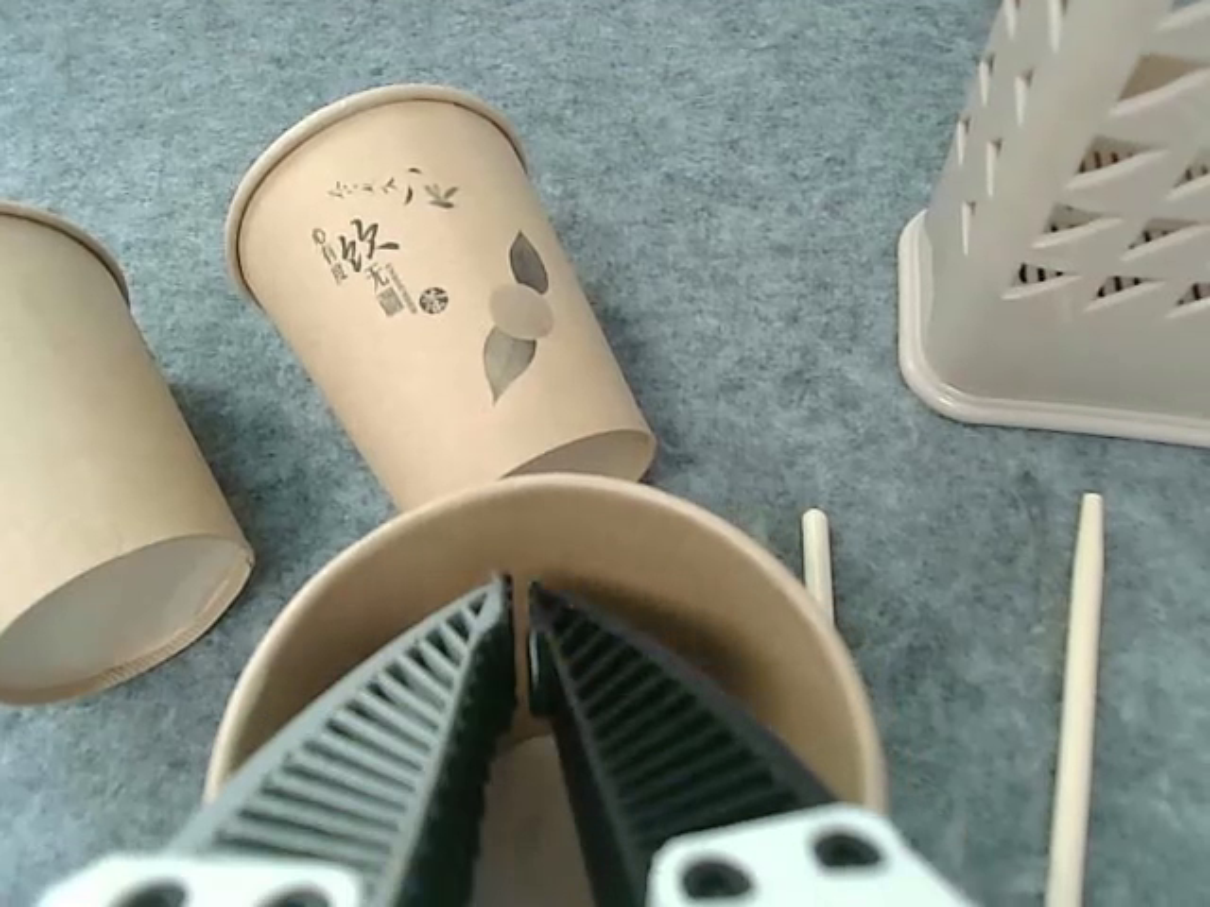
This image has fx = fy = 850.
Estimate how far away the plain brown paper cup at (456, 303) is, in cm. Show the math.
Physical size: about 5.9 cm
Edge pixels: (311, 371), (563, 254)
Apparent size = sqrt((563 - 311)^2 + (371 - 254)^2) = 278 px
Depth = focal length * physical size / apparent size = 850 * 5.9 / 278 = 18.0 cm
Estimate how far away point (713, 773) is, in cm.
8.7
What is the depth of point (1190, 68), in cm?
13.1
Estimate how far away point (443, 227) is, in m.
0.169
